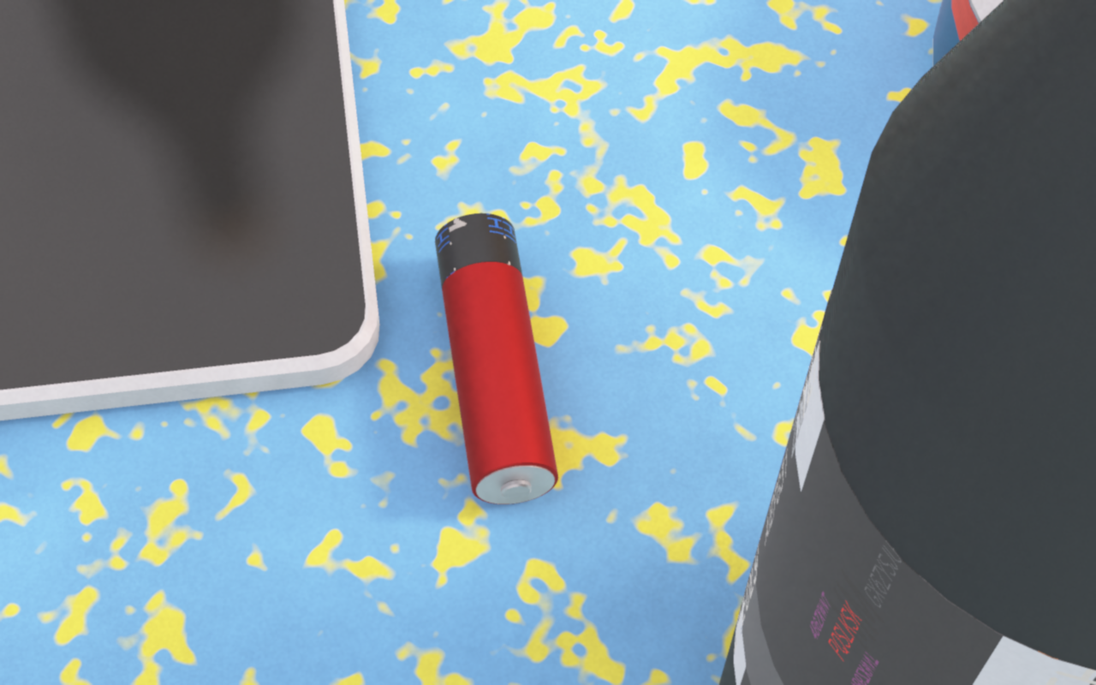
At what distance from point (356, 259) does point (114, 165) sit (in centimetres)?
4.9

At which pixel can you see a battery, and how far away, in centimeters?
[495, 360], 29.2 centimeters

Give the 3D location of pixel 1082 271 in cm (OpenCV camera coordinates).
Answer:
(3.9, -0.5, 13.0)

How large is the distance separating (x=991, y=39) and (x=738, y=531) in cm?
16.0

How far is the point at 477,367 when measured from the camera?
29.2 cm

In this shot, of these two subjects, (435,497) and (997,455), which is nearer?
(997,455)

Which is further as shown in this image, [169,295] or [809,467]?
[169,295]

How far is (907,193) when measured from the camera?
0.15 m

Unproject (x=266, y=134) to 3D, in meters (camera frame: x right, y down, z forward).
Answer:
(-0.051, -0.038, 0.323)

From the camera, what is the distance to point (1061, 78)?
0.424ft

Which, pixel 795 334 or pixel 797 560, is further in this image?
pixel 795 334

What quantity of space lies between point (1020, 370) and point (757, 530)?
0.16 metres

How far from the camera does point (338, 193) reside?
0.32 metres

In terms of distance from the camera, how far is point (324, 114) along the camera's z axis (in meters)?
0.33

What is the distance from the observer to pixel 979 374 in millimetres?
141

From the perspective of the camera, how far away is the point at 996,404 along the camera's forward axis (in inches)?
5.51

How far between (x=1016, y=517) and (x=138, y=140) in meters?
0.22

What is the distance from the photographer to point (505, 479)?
28.5 cm
